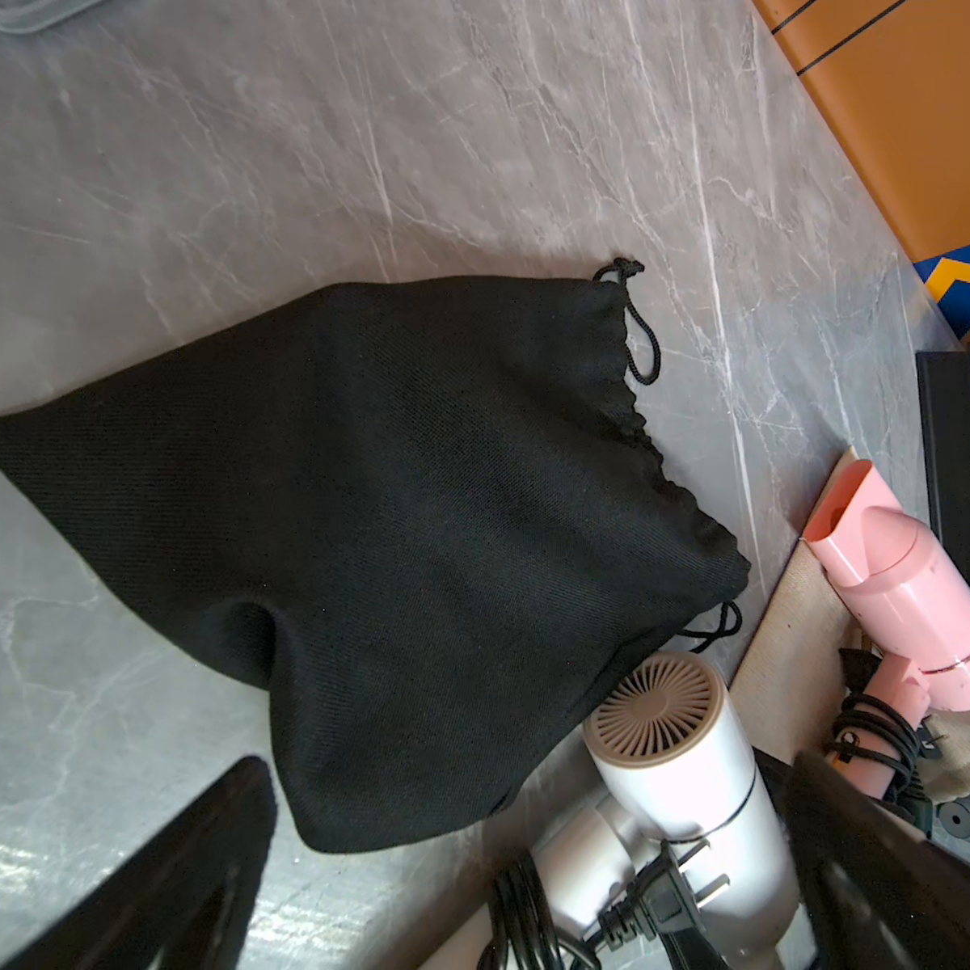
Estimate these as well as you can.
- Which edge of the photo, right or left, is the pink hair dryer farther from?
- left
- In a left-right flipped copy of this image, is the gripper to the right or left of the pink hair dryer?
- right
